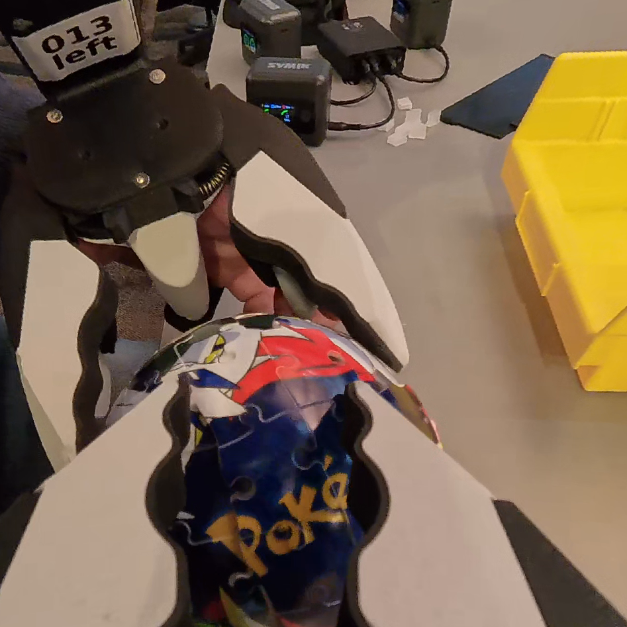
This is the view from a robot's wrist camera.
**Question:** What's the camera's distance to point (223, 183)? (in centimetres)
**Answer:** 21.9 cm

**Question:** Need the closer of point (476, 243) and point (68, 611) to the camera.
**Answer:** point (68, 611)

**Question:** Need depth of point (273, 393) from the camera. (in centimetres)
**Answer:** 14.6 cm

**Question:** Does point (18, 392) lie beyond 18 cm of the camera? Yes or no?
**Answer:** yes

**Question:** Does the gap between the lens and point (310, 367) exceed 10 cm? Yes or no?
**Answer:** yes

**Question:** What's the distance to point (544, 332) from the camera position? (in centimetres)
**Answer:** 36.6 cm

